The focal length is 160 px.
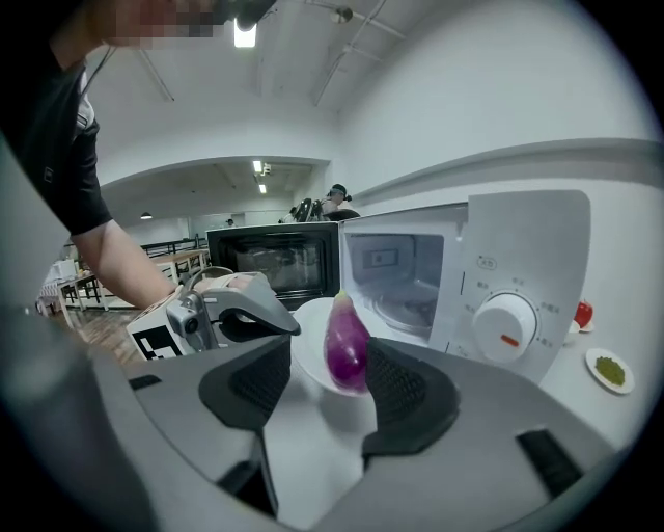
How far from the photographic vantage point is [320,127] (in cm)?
214.9

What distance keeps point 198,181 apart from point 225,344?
5.952m

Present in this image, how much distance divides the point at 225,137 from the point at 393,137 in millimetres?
2315

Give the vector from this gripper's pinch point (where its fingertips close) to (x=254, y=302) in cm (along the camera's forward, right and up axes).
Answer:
(5.0, -7.3, 0.9)

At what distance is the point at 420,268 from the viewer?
19.13 inches

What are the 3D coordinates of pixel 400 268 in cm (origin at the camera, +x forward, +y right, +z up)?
(51.4, 24.6, -2.4)

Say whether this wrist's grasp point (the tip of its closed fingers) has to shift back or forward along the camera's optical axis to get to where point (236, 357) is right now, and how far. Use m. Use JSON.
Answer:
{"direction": "back", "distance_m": 0.049}

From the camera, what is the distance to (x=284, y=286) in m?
0.426

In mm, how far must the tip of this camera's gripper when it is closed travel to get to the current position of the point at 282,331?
83

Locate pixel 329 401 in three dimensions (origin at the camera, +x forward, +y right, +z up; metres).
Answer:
(0.182, 0.000, -0.202)

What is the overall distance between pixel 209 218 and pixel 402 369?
18.994 feet

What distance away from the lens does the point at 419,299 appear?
37.5cm

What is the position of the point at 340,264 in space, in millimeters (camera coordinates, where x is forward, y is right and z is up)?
(434, 31, -8)

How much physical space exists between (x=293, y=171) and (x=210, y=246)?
5042 mm

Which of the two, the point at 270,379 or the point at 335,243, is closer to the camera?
the point at 270,379

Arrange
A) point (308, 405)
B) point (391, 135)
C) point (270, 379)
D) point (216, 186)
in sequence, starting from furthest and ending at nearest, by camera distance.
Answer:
point (216, 186), point (391, 135), point (308, 405), point (270, 379)

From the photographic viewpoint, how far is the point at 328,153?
2.308 m

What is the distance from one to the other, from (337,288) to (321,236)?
155 mm

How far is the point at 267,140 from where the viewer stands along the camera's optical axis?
6.393 feet

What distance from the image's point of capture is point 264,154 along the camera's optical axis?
1993 millimetres

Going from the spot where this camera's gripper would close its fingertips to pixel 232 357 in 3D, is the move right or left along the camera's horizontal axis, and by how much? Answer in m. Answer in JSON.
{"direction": "left", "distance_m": 0.036}

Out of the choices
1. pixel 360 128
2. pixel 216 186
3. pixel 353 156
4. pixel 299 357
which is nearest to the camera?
pixel 299 357

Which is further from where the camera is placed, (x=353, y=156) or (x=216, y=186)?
(x=216, y=186)

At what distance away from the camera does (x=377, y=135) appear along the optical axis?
4.879 ft

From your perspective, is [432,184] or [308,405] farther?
[432,184]

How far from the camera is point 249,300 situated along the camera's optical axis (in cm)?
15.5

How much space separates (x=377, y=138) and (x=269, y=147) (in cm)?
157.3
